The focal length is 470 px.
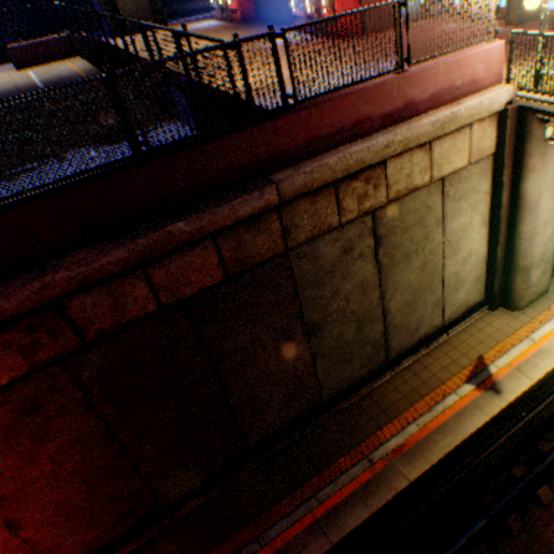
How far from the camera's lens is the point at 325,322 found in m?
10.2

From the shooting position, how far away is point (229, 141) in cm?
760

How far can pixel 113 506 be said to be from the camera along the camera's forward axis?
9704 mm

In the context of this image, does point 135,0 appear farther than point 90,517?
Yes

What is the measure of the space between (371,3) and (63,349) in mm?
15066

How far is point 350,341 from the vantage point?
35.8 ft

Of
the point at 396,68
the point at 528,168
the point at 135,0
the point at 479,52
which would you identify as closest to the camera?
the point at 396,68

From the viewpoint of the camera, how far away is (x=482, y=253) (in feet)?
39.2

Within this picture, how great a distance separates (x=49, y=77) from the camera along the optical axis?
1965 centimetres

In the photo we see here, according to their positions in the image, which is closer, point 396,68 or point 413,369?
point 396,68

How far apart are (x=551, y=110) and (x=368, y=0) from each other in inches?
386

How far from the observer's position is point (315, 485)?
1019 centimetres

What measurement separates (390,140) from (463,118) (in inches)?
77.1

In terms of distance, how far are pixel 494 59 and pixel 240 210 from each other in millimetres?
6470

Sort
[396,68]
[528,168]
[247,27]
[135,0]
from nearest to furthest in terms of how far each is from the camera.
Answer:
[396,68] < [528,168] < [247,27] < [135,0]

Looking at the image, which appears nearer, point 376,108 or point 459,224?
point 376,108

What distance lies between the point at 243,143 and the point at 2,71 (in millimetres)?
19953

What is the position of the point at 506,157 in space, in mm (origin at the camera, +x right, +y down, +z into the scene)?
(5351, -2776, 10180)

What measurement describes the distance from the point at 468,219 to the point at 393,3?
17.5ft

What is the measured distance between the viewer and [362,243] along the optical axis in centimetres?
970

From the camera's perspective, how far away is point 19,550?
359 inches

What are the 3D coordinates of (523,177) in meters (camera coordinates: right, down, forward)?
(5.88, -2.38, 10.34)

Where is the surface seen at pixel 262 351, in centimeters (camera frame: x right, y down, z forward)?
(-21, 151, 973)
